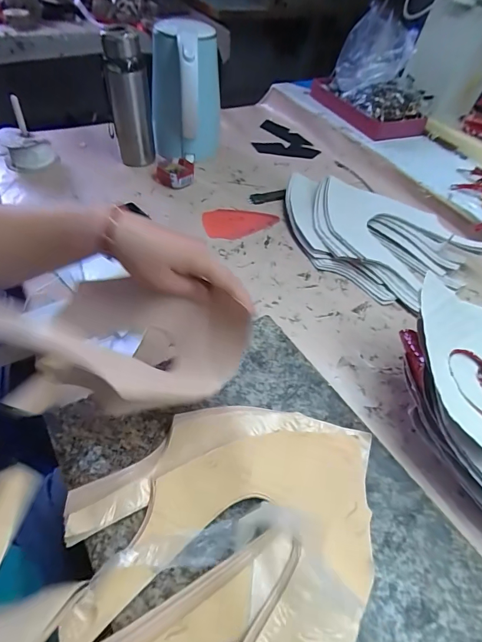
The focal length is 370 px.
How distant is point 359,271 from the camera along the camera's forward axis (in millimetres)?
606

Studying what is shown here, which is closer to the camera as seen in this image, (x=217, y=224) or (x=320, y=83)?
(x=217, y=224)

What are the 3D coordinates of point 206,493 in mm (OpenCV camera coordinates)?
(-32, 163, 351)

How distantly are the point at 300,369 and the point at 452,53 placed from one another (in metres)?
0.840

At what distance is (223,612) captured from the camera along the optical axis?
0.967 ft

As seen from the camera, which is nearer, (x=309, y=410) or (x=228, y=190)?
(x=309, y=410)

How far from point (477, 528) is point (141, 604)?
331 millimetres

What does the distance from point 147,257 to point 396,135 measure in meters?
0.795

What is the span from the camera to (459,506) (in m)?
0.392

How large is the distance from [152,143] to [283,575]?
36.54 inches

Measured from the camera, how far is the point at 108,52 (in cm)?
73.5

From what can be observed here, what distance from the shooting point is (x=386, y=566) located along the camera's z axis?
1.087ft

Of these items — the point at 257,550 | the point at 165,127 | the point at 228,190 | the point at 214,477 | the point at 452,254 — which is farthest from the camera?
the point at 165,127

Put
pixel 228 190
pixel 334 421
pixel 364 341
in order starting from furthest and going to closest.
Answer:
1. pixel 228 190
2. pixel 364 341
3. pixel 334 421

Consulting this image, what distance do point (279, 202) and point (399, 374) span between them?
1.422 feet

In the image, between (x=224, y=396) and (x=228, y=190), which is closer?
(x=224, y=396)

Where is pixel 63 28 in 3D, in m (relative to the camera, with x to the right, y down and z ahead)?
(-0.913, -1.504, 1.916)

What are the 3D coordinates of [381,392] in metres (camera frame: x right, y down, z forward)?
(0.179, 0.091, 0.474)

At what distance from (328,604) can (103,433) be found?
10.27 inches

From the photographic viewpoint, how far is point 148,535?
12.76 inches

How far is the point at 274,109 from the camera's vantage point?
1097 mm

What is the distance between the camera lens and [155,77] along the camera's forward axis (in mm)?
848

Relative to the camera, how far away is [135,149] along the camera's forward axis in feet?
2.776
